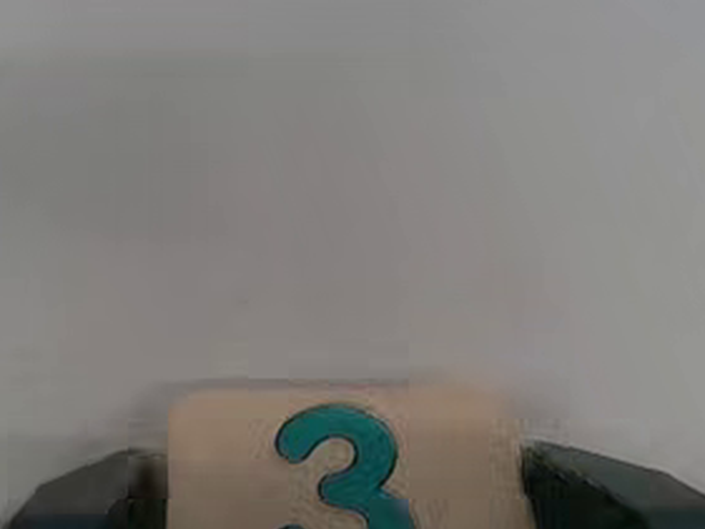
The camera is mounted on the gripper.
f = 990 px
estimated 3D distance, the spot at (136, 497) to the spot at (455, 417) - 0.033 m
farther one between the spot at (455, 417) and the spot at (412, 302) - the spot at (412, 302)
the spot at (412, 302) / the spot at (392, 502) distance - 0.036 m
further back: the spot at (405, 259) or the spot at (136, 497) - the spot at (405, 259)
